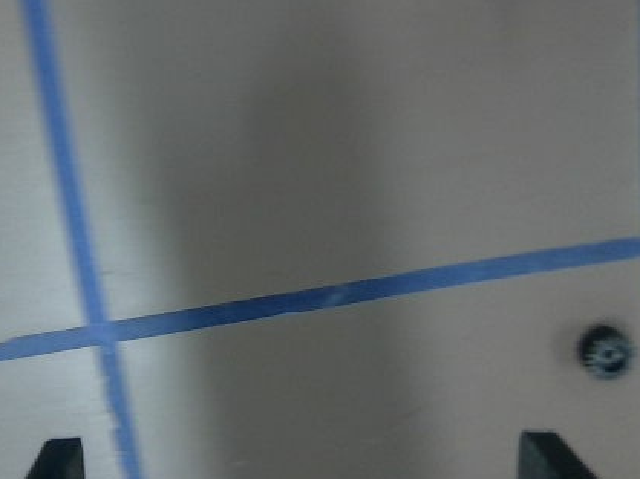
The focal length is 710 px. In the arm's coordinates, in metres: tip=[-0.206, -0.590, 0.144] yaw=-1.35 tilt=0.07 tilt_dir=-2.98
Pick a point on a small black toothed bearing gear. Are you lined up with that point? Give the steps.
Small black toothed bearing gear: pixel (607, 352)
Where the gripper would land: (273, 266)
Error right in the picture ≈ 0.146 m
Error up in the picture ≈ -0.042 m
Picture right, in the arm's axes = (cos(yaw), sin(yaw)) = (cos(-1.35), sin(-1.35)) = (0.219, -0.976)
Picture up, in the arm's axes = (-sin(yaw), cos(yaw)) = (0.976, 0.219)
Move = error right × picture right + error up × picture up = 0.146 × (0.219, -0.976) + (-0.042) × (0.976, 0.219) = (-0.009, -0.152) m
Target = tip + move = (-0.206, -0.590) + (-0.009, -0.152) = (-0.215, -0.742) m
Distance to move = √((-0.009)² + (-0.152)²) = 0.152 m
Lined up (within 0.02 m)? 0.152 ≥ 0.02, so no
